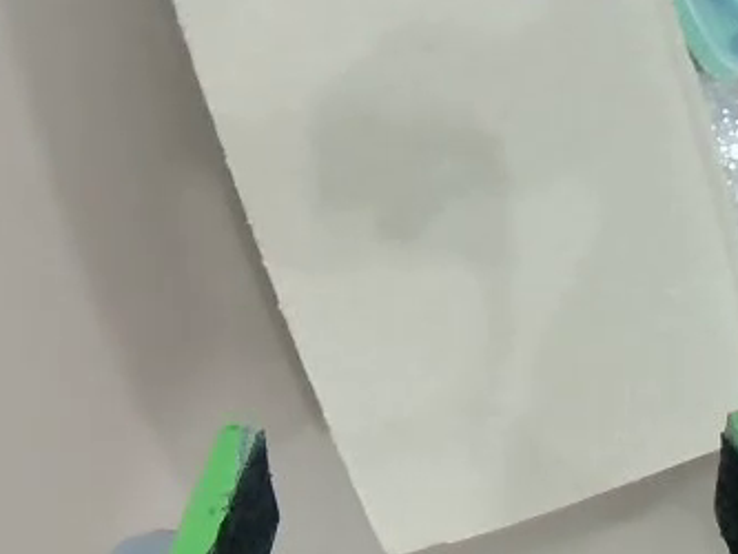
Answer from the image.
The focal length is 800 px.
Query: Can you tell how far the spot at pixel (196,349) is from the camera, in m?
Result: 0.257 metres
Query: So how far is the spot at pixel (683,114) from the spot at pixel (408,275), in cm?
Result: 8.5 centimetres
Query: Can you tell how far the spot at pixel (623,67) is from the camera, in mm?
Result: 196 millimetres
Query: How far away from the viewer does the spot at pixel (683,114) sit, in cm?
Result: 19.9 centimetres
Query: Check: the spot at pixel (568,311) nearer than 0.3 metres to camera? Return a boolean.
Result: True
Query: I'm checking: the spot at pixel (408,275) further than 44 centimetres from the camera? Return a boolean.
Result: False
